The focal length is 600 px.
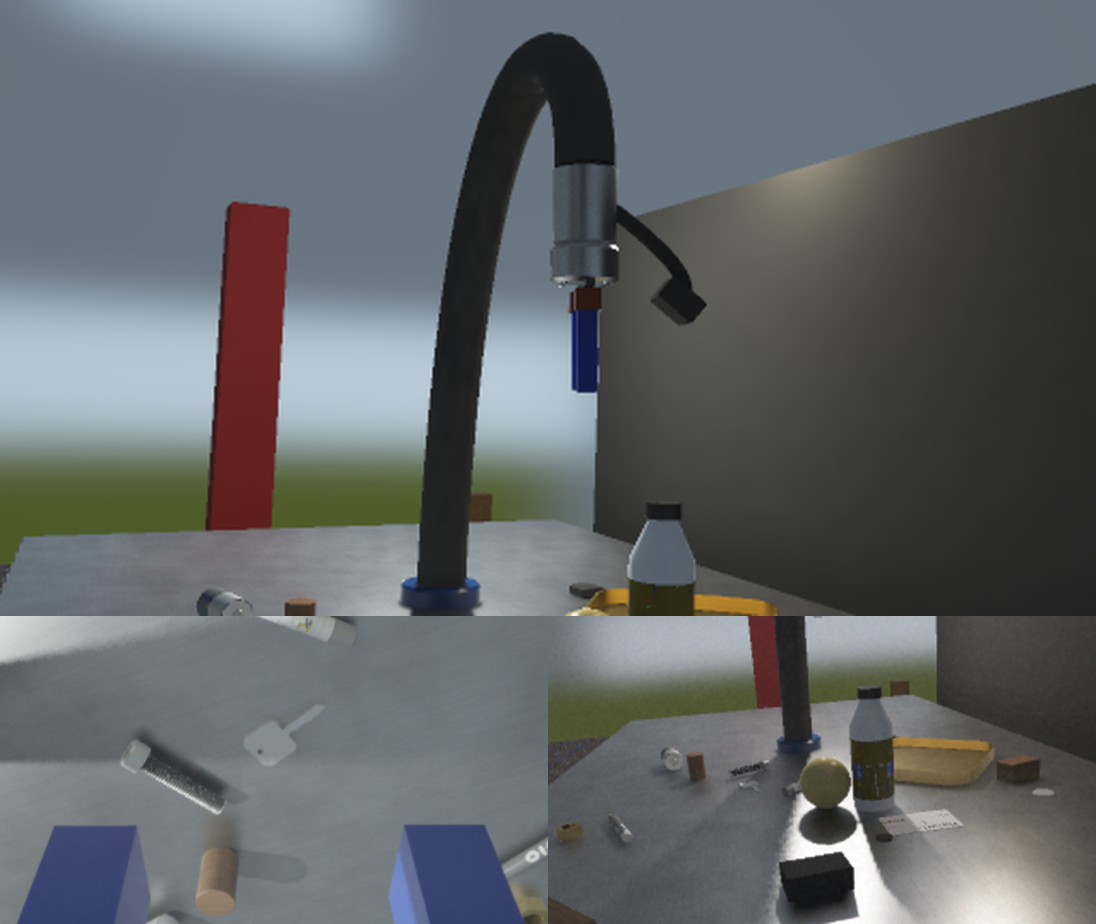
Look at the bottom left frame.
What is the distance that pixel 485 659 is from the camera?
341mm

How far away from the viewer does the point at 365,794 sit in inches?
15.86

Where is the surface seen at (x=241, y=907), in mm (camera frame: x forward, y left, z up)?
(475, 26, -110)

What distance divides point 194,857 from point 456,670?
8.89 inches

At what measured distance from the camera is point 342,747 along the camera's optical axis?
380mm

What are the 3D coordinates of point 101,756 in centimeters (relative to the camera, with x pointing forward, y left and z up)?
(38.8, 11.2, 0.9)

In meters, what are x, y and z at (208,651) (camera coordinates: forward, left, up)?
(0.342, 0.037, 0.067)

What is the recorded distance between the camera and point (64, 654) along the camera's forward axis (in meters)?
0.344

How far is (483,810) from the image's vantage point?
1.345ft

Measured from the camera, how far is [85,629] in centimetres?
33.5

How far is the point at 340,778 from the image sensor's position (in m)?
0.395

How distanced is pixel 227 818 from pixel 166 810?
0.139ft

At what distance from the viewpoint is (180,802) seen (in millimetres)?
410

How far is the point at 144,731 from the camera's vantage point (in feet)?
1.231
